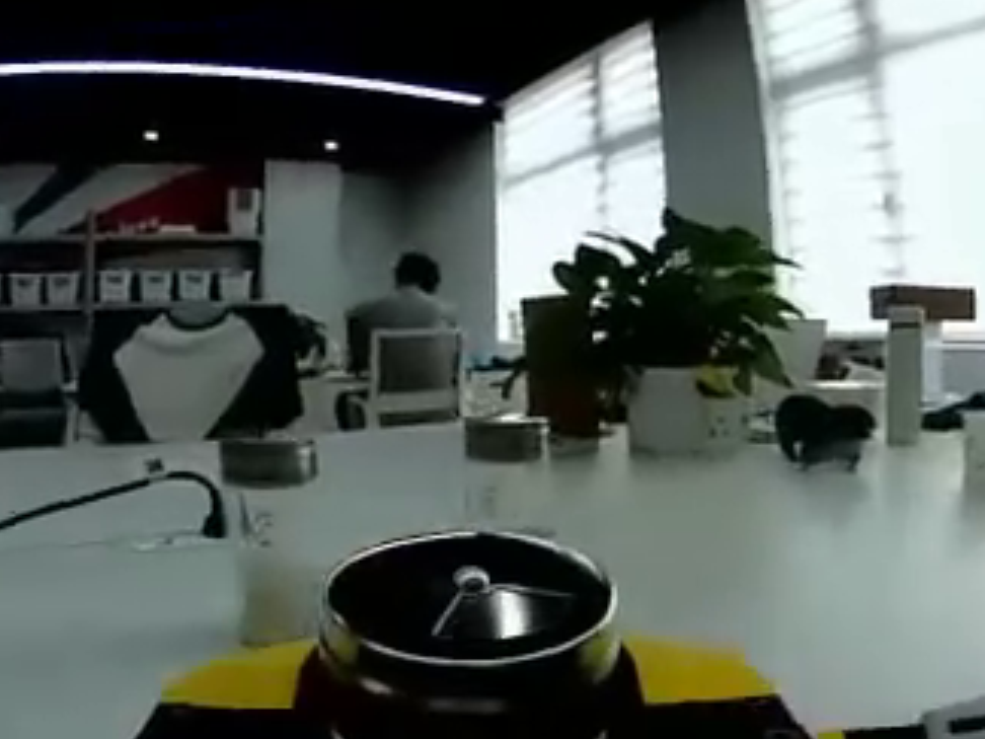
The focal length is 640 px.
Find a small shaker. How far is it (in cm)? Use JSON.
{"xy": [509, 491], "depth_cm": 38.1}
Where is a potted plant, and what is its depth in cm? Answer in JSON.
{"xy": [685, 308], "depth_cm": 87.7}
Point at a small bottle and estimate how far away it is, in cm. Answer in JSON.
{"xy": [266, 472], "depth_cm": 31.6}
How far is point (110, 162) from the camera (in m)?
4.535
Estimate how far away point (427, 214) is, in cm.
543.7
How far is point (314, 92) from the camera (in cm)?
452.3
